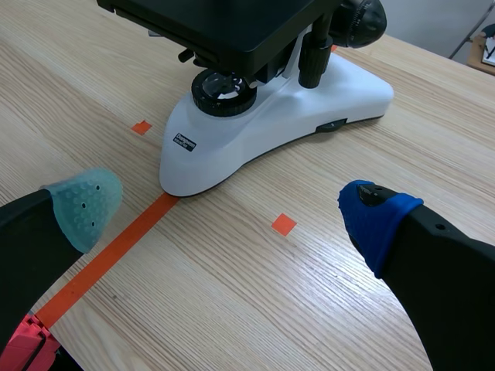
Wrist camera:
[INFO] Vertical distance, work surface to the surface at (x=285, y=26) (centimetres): 18.6
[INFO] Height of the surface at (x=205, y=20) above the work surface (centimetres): 18.7
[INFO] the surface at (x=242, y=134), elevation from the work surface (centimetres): 6.0
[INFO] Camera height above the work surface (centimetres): 28.7
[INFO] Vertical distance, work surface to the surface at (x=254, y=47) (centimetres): 18.6
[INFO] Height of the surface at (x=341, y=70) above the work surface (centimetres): 5.8
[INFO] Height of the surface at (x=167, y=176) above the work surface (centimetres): 3.0
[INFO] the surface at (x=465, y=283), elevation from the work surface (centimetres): 22.0
